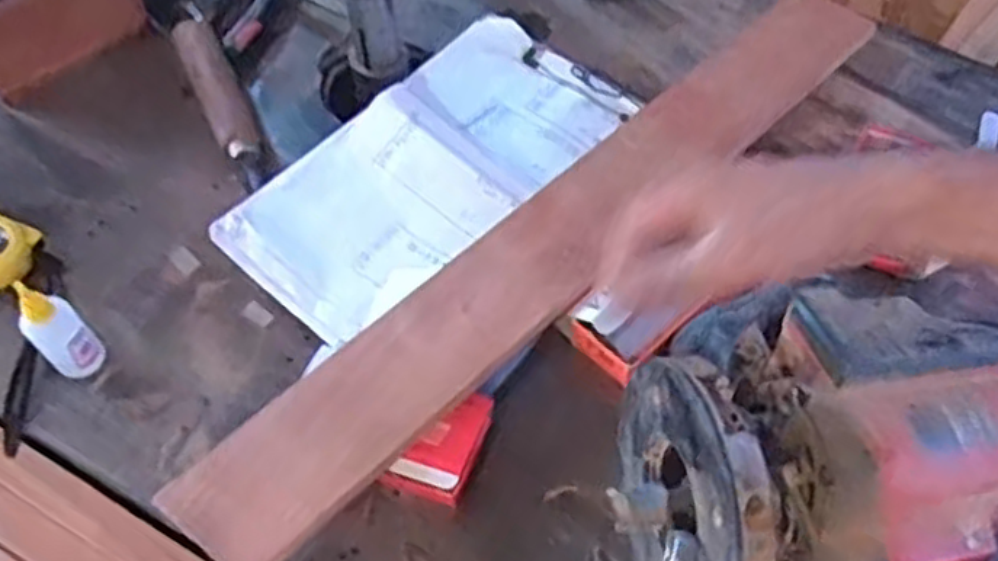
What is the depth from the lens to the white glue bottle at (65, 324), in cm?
59.8
